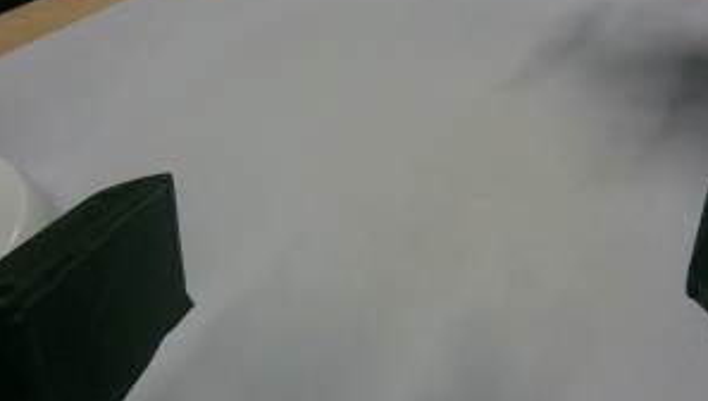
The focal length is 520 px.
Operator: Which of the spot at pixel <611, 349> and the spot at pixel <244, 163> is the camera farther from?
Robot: It's the spot at pixel <244, 163>.
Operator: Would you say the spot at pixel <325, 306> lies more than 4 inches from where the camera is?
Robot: Yes
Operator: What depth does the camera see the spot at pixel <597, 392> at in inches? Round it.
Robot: I'd estimate 8 inches.
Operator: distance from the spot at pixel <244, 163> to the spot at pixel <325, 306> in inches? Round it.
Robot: Just about 4 inches.
